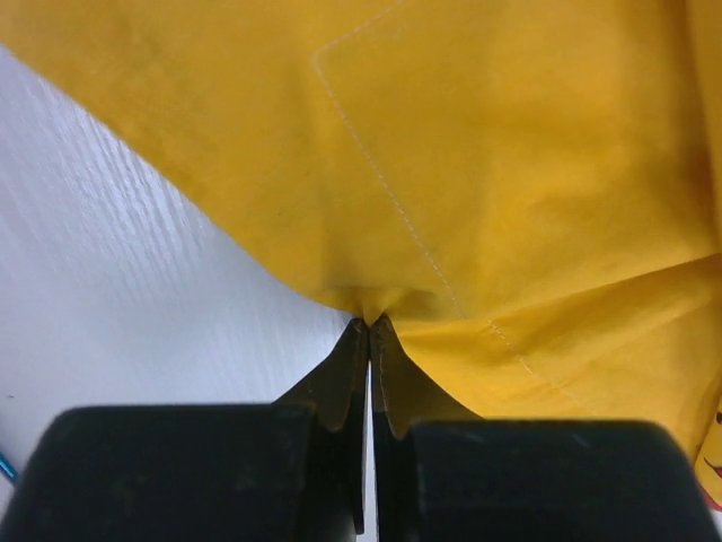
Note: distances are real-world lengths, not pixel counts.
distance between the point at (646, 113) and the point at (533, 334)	70 mm.
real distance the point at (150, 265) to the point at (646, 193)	136 mm.
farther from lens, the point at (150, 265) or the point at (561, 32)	The point at (150, 265).
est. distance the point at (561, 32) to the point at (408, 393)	83 mm.
